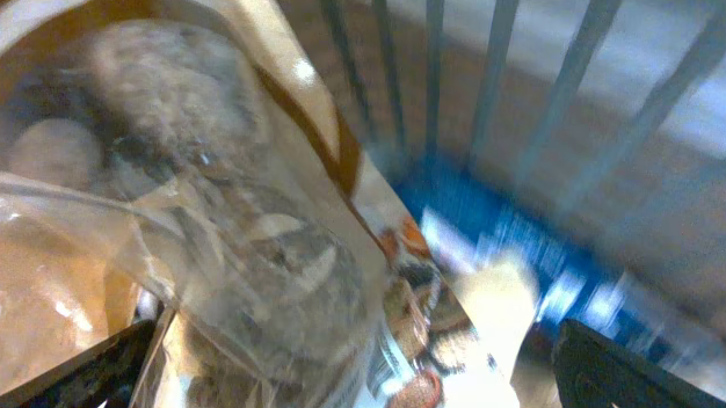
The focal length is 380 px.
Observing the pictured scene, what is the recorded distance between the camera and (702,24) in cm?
12.5

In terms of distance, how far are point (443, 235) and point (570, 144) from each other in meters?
0.097

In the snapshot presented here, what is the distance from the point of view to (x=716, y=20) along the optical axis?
0.122 meters

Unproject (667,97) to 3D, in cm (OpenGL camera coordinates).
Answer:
(12.4, 4.3, -15.1)

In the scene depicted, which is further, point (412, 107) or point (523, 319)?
point (412, 107)

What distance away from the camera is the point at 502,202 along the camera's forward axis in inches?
10.25

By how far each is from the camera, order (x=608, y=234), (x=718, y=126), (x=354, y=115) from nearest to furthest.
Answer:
1. (x=718, y=126)
2. (x=608, y=234)
3. (x=354, y=115)

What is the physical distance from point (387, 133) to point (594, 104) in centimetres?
14.9

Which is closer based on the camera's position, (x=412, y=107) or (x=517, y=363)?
(x=517, y=363)

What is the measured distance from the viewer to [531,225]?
0.824 feet

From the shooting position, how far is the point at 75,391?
0.203ft

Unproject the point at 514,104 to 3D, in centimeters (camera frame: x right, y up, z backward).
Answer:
(8.5, 5.6, -21.0)

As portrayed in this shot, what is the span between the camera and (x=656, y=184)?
0.624 ft

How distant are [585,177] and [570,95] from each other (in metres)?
0.062

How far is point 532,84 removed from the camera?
190 millimetres

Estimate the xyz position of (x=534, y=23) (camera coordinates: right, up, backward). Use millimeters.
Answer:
(75, 79, -164)

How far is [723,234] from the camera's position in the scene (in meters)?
0.188

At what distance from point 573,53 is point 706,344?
0.609 ft

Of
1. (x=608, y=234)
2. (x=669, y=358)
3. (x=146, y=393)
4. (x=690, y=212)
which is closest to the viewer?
(x=146, y=393)

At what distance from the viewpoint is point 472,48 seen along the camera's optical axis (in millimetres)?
196

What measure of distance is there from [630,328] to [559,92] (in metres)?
0.146

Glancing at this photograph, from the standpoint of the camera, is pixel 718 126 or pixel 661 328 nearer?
pixel 718 126

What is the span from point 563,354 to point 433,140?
0.218 meters
